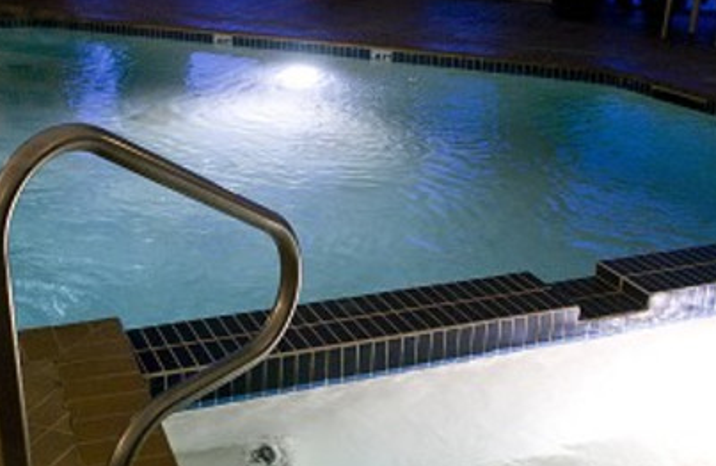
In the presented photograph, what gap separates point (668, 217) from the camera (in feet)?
17.8

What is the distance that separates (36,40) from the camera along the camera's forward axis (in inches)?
353

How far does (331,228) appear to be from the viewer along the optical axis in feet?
16.8

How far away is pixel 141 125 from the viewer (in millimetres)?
6643

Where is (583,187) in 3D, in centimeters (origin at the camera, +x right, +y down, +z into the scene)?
(118, -24, 586)

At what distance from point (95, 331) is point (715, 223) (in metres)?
3.26

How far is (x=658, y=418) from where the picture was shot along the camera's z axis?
3638 millimetres

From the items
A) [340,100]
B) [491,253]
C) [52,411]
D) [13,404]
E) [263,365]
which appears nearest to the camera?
[13,404]

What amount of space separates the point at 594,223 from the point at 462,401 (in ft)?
6.51

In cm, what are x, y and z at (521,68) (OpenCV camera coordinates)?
(117, -118, 795)

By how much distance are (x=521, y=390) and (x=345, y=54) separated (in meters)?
5.14

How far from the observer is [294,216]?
5.25 metres

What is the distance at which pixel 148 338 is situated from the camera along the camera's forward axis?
3432mm

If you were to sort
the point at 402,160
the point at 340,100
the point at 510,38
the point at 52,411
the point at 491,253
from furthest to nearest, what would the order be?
the point at 510,38
the point at 340,100
the point at 402,160
the point at 491,253
the point at 52,411

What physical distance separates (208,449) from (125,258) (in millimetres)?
1622

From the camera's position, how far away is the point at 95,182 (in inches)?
221

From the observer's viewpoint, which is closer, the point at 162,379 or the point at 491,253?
the point at 162,379

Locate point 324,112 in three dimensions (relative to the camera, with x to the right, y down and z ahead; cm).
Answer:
(-22, -77, 708)

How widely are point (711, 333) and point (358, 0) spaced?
23.8ft

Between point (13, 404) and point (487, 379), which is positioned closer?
point (13, 404)

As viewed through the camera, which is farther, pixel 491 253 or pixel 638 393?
pixel 491 253

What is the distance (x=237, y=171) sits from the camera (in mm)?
5854

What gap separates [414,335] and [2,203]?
7.26 ft
